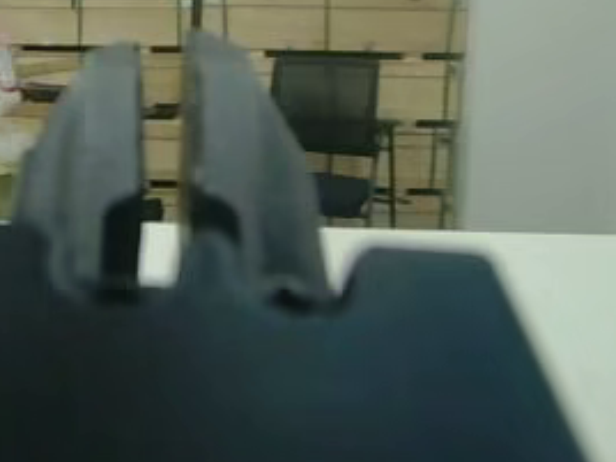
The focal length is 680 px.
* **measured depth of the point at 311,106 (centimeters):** 288
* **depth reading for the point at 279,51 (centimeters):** 295
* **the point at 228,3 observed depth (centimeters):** 292
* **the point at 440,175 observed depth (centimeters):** 309
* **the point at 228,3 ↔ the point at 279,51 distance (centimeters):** 32
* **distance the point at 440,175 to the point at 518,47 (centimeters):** 62
